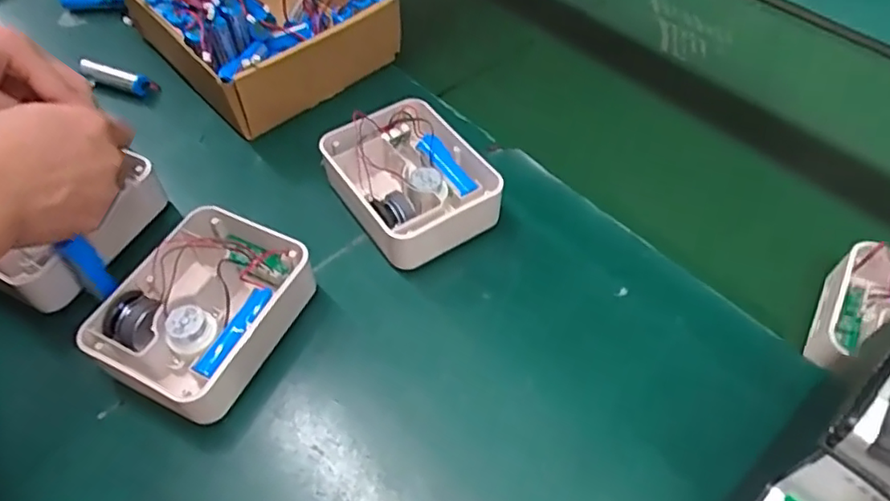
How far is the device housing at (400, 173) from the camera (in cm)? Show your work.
Edges: (363, 114), (463, 243)
Physical size ≈ 12.8 cm
Size in the image = √((463 - 363)² + (243 - 114)²) = 163 px
Focal length ≈ 610 px
Depth = focal length × physical size / size in the image = 610 × 12.8 / 163 = 47.9 cm
